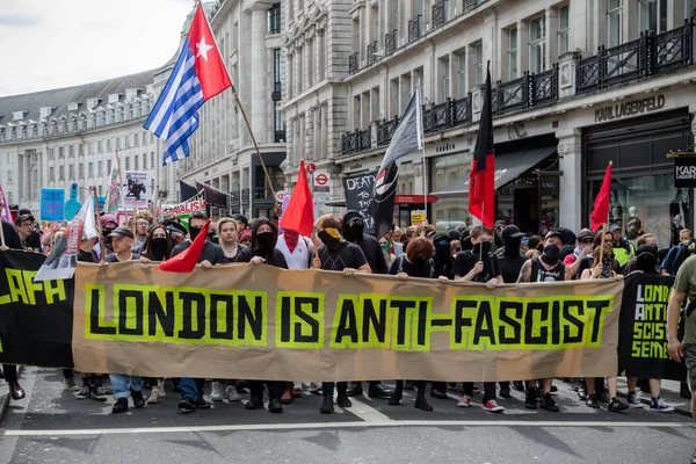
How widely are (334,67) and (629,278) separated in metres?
35.5

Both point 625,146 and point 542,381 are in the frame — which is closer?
point 542,381

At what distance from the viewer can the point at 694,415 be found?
744 centimetres

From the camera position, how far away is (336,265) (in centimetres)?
998

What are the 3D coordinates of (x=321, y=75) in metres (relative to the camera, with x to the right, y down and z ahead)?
(-1.19, -7.09, 47.03)

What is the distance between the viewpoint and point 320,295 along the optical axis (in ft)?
31.7

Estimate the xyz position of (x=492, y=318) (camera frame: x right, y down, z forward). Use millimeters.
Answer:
(1370, 820, 9812)

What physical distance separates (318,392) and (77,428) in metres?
3.05

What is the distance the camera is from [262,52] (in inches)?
2657

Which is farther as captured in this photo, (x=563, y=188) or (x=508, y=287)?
(x=563, y=188)

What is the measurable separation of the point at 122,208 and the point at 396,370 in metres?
16.9

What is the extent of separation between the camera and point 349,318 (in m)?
9.69

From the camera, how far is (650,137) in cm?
2123

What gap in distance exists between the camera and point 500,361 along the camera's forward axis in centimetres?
977

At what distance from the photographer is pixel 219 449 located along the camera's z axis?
7.76 m

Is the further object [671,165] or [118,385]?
[671,165]

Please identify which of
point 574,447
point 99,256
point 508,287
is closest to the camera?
point 574,447

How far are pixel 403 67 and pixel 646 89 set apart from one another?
56.4 feet

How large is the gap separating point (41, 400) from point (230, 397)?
1837 millimetres

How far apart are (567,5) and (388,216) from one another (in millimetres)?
13288

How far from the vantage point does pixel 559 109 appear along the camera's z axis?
24.3 metres

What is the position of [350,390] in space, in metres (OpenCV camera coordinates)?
(0.03, 1.65, 10.75)

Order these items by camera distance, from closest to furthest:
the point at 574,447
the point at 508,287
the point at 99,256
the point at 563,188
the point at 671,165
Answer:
1. the point at 574,447
2. the point at 508,287
3. the point at 99,256
4. the point at 671,165
5. the point at 563,188
